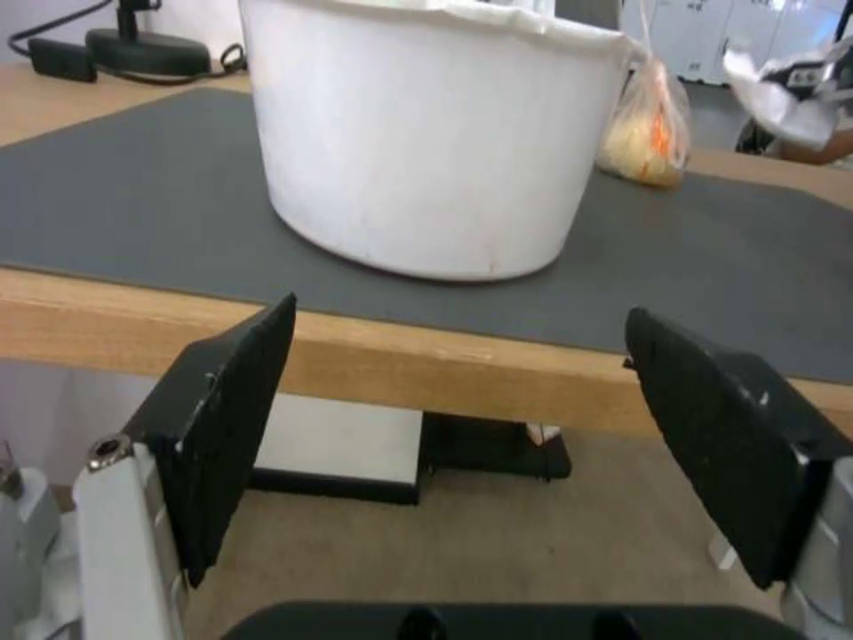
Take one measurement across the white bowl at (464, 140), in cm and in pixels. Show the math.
Physical span ≈ 17.2 cm
Edges: (259, 140), (600, 140)
Span in the image = 600 − 259 = 341 px
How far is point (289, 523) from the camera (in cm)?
104.3
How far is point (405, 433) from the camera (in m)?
1.10
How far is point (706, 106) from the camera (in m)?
2.92
